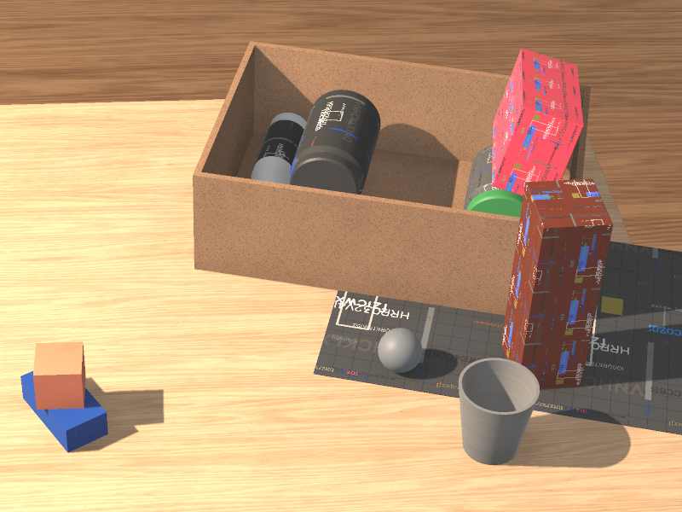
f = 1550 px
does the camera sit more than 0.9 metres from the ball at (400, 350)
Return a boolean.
true
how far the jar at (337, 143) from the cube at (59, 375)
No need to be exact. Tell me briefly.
0.4 metres or so.
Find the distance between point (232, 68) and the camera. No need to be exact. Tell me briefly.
About 3.3 metres from the camera.
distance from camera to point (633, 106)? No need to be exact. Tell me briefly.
It's roughly 3.3 metres from the lens.
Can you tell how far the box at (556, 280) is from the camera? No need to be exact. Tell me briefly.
Maybe 1.4 metres.
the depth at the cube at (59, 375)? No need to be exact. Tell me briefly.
Its depth is about 1.4 metres.
